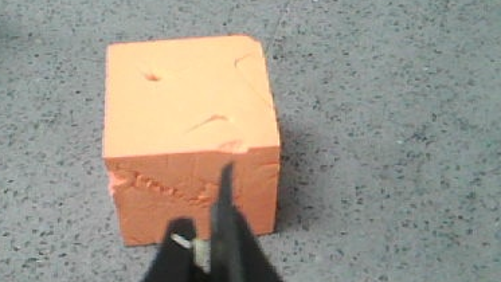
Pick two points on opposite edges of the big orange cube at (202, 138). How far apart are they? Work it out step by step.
Real span ≈ 6.2 cm
Opposite edges: (104, 145), (278, 133)
Apparent span = √((278 - 104)² + (145 - 133)²) = 174 px
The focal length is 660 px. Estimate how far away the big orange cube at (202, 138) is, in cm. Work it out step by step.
Distance from the camera = focal length · real span / apparent span = 660 · 6.2 / 174 = 23.5 cm
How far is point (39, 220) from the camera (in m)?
0.282
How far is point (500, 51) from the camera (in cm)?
34.4
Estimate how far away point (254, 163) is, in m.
0.237
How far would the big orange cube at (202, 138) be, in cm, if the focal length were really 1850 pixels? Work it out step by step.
Distance from the camera = focal length · real span / apparent span = 1850 · 6.2 / 174 = 65.9 cm
